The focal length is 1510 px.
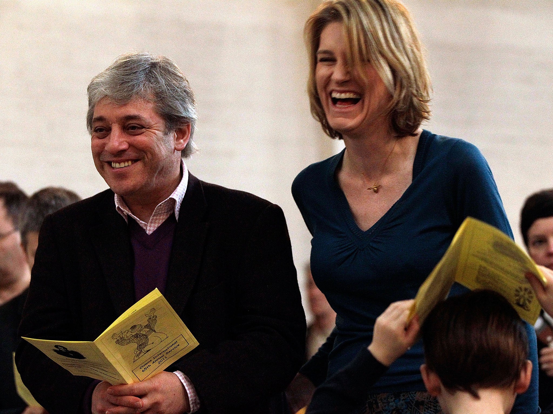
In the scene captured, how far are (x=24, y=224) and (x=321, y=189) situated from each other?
378 cm

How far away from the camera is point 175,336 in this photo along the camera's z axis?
14.6 feet

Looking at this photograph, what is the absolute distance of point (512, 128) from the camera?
13727 mm

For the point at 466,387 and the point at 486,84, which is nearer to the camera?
the point at 466,387

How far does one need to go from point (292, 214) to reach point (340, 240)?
8774 millimetres

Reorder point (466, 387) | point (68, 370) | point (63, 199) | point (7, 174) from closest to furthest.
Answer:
point (466, 387) → point (68, 370) → point (63, 199) → point (7, 174)

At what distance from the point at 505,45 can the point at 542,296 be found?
401 inches

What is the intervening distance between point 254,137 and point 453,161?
909 centimetres

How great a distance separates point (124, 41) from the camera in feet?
42.3

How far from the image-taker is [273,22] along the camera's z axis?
13.7 meters

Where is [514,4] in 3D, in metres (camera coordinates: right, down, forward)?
(2.15, -1.83, 13.61)

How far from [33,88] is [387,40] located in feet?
26.8

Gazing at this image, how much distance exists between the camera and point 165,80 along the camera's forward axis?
534cm

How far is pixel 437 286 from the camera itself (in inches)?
141

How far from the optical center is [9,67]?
12.4 metres

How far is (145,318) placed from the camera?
4230 mm

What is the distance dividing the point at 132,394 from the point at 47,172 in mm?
8203

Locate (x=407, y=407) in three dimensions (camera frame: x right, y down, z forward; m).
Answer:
(0.38, 0.58, 4.36)

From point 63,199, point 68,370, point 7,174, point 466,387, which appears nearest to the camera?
point 466,387

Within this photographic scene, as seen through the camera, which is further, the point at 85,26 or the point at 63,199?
the point at 85,26

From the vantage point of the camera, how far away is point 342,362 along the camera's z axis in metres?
4.71

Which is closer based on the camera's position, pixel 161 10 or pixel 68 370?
pixel 68 370

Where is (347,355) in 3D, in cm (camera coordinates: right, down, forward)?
(22, 46, 469)
